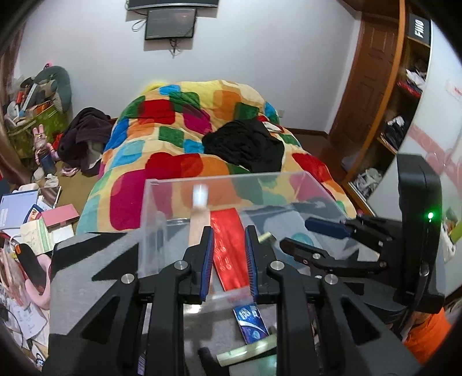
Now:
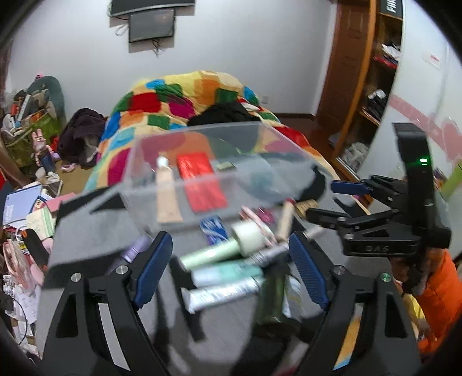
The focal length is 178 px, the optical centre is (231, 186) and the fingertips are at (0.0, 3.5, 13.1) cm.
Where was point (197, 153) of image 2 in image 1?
[225, 209]
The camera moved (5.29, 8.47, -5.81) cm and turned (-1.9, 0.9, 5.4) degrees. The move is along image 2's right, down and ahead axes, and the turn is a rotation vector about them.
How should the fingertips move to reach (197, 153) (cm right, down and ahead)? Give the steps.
In image 1: (225, 209)
Lens distortion: small
Corrected for the turn = (225, 209) rotated by (1.9, -0.9, -5.4) degrees = (224, 204)
Shift in y = 204 − 153 = 51 px
Pixels from centre = 204 − 186 = 18 px
Depth = (focal length × move down − pixels from centre × move ahead) / shift = (178 × 8.47 − 18 × (-5.81)) / 51 = (1507.66 − (-104.58)) / 51 = 1612.24 / 51 = 31.6 cm
Right of the camera ≈ -6.2 cm
Down from the camera ≈ -6.0 cm
Offset = (right, down, depth) − fingertips = (-6.2, -6.0, 31.6) − (0.0, 3.5, 13.1) = (-6.2, -9.5, 18.5) cm
Between the fingers? no
